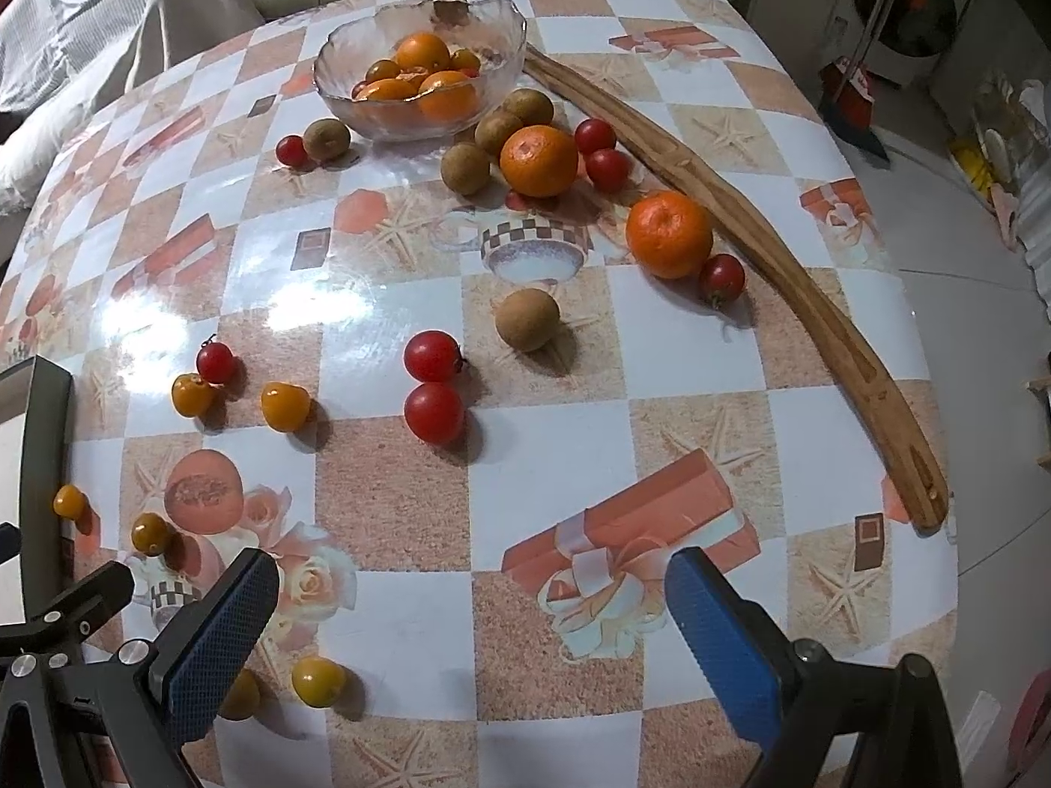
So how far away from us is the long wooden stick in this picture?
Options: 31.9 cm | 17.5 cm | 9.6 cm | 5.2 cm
17.5 cm
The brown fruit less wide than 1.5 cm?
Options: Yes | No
No
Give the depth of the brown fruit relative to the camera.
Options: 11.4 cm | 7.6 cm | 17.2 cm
17.2 cm
